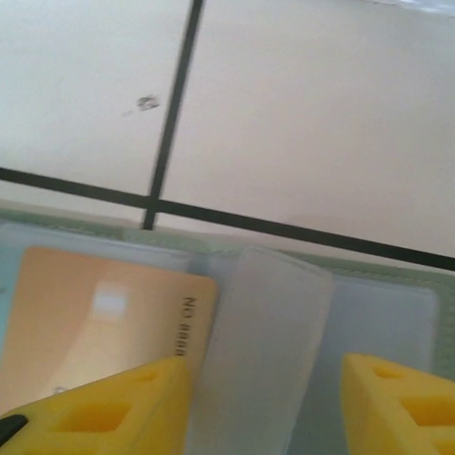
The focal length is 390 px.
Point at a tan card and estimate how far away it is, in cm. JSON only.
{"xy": [92, 317], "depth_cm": 10.3}
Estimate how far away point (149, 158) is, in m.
0.12
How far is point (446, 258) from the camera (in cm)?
11.5
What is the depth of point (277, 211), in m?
0.12
